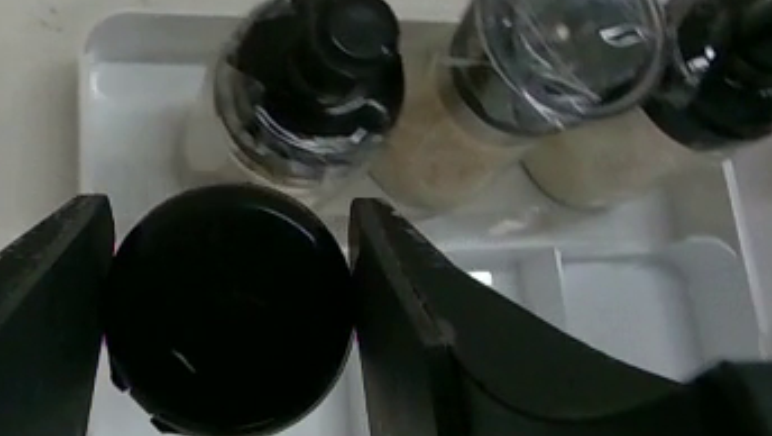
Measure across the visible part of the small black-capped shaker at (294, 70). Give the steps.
Real size ~ 5.5 cm
Endpoints: (235, 31), (387, 132)
Apparent size = sqrt((387 - 235)**2 + (132 - 31)**2) = 182 px
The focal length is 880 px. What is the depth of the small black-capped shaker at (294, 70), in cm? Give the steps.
Depth = focal length * real size / apparent size = 880 * 5.5 / 182 = 26.6 cm
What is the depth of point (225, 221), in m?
0.14
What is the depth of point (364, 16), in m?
0.24
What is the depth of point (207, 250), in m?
0.14
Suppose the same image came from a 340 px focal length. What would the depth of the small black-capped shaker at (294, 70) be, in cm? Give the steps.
Depth = focal length * real size / apparent size = 340 * 5.5 / 182 = 10.3 cm
